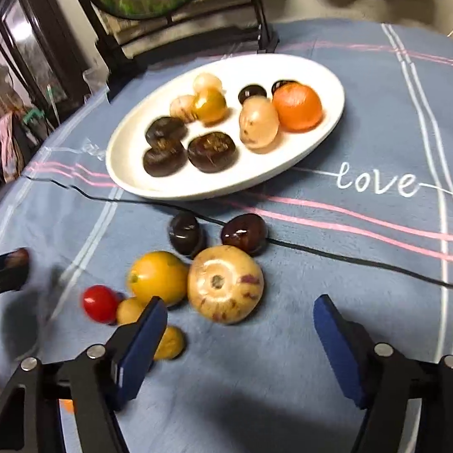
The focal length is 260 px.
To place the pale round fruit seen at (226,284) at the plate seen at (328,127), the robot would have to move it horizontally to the right in the image.
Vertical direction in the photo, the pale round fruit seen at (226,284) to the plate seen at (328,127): up.
